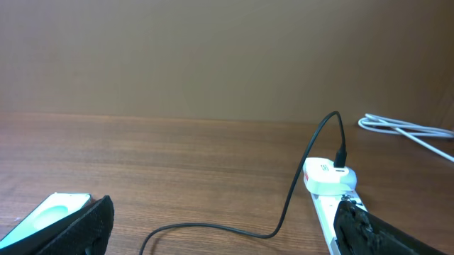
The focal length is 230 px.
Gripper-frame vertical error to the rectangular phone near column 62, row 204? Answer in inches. 6.8 inches down
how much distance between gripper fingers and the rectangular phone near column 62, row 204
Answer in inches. about 13.8 inches
